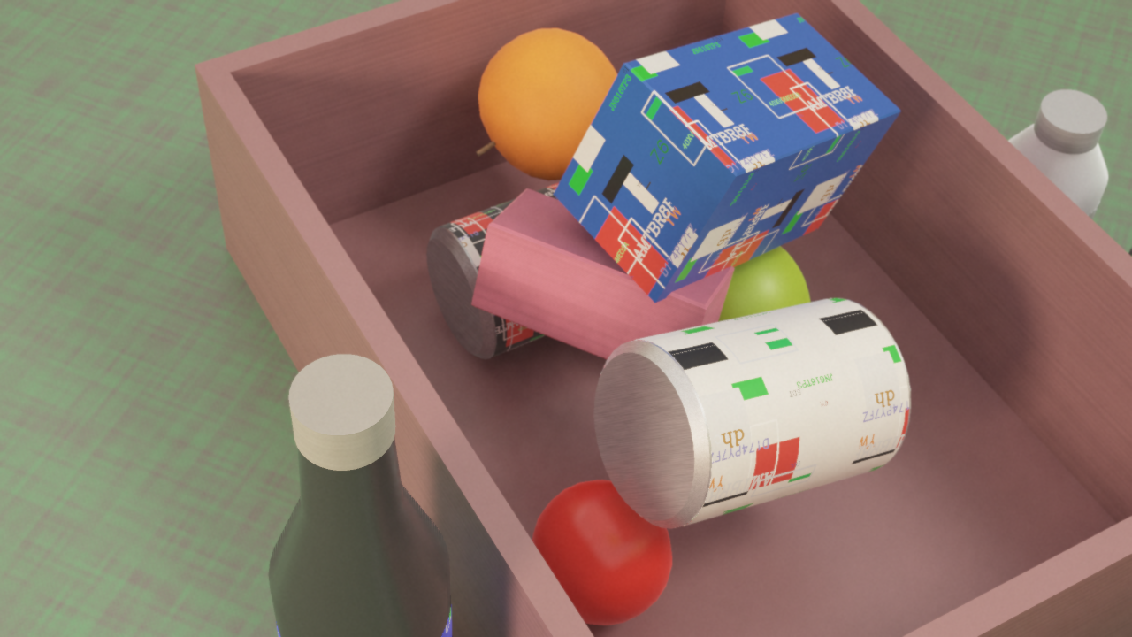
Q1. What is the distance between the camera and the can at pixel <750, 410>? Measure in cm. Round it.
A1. 60 cm

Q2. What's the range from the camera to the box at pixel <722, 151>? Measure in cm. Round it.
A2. 61 cm

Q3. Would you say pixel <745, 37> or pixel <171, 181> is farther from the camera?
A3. pixel <171, 181>

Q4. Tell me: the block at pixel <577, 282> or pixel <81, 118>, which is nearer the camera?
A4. the block at pixel <577, 282>

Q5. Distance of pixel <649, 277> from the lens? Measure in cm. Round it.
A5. 65 cm

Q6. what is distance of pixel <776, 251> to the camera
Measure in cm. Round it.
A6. 73 cm

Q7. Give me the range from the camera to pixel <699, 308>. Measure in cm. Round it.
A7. 65 cm

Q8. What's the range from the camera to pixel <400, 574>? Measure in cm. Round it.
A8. 51 cm

